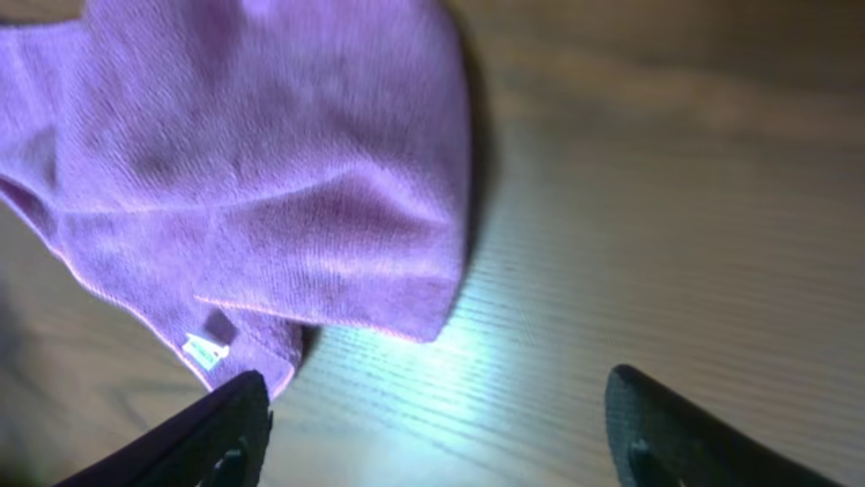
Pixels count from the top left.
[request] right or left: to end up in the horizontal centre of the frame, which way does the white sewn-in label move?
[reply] Right.
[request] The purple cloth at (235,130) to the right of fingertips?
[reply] Nope.
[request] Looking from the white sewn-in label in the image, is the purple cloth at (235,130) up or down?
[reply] Up.
